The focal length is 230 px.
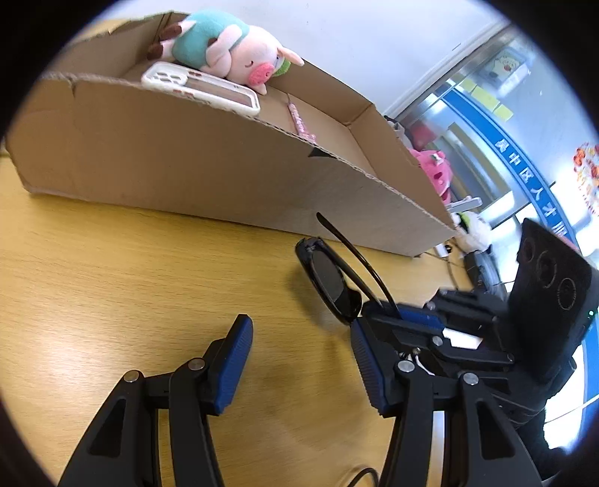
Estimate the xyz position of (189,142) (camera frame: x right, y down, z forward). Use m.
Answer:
(-0.046, -0.048, 0.078)

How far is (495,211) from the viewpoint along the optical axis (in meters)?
0.59

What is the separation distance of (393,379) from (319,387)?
0.08 meters

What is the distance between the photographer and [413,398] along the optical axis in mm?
57

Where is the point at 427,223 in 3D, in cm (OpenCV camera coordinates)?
(12.4, -3.4, 19.8)

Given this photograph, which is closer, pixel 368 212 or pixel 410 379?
pixel 410 379

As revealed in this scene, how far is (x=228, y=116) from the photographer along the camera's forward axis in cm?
7.1

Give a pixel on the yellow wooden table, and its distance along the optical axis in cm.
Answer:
(131, 269), 9.9 cm

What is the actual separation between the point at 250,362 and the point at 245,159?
0.343 feet

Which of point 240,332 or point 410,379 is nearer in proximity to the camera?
point 410,379

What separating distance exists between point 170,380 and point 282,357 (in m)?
0.08

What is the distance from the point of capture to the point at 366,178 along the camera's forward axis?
122 millimetres

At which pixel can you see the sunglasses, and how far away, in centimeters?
(331,281), 14.6 centimeters

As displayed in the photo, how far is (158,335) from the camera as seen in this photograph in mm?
94

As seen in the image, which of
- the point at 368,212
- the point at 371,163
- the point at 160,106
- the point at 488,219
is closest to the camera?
the point at 160,106

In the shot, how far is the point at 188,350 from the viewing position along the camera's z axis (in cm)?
10.0

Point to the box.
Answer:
(210, 165)

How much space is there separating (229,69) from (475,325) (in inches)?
15.47

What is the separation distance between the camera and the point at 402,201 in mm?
152

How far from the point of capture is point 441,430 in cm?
17.3
